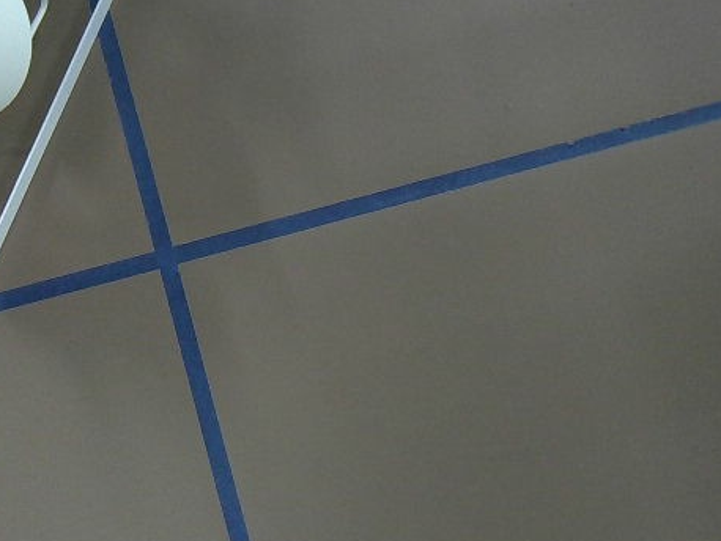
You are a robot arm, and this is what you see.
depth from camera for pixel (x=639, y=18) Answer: Approximately 428 millimeters.
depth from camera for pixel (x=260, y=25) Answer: Approximately 403 millimeters.
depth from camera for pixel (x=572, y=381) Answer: Approximately 410 millimeters.
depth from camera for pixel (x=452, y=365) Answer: Approximately 403 millimeters.
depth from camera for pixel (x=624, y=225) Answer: Approximately 419 millimeters.
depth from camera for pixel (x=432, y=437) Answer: Approximately 399 millimeters.
